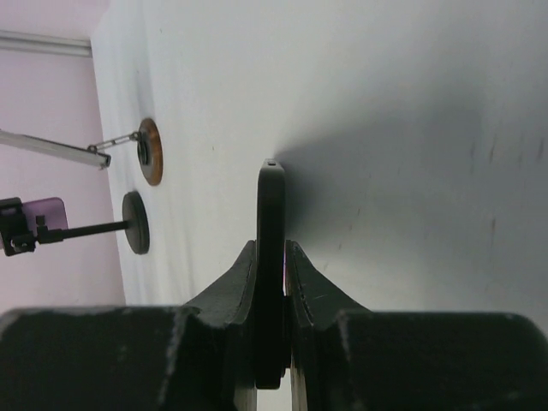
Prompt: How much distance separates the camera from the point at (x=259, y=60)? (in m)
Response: 0.228

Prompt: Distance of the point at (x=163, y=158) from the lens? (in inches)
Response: 16.8

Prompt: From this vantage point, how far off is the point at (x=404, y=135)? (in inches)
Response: 5.9

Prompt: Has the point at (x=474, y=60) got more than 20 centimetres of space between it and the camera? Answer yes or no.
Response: No.

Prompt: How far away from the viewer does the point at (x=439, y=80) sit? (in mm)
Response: 132

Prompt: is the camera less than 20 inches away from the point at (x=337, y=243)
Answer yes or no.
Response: Yes.

